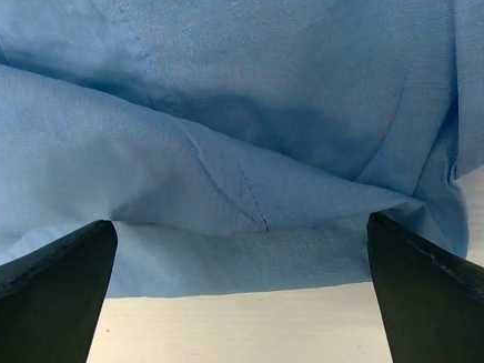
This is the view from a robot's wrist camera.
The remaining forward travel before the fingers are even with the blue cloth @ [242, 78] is 2.4 cm.
